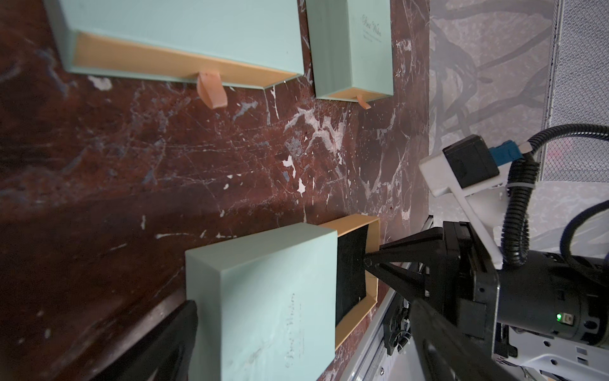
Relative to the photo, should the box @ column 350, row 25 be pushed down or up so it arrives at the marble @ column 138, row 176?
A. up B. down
B. down
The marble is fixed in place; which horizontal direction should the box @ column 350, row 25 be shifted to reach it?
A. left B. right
A. left
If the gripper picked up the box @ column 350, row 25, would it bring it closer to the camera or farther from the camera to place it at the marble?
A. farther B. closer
B. closer
